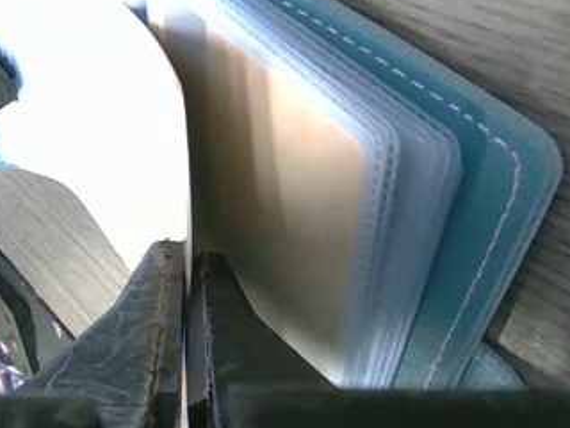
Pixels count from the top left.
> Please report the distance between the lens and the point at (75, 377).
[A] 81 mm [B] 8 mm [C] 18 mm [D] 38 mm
A
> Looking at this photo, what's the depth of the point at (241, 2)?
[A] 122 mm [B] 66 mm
A
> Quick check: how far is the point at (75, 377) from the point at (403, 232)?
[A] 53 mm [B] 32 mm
A
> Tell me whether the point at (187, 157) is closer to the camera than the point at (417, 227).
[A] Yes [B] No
B
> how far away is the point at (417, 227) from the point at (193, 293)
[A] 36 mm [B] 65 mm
A
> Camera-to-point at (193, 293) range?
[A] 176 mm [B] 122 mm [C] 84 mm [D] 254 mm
B
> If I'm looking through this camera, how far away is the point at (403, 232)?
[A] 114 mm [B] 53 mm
A
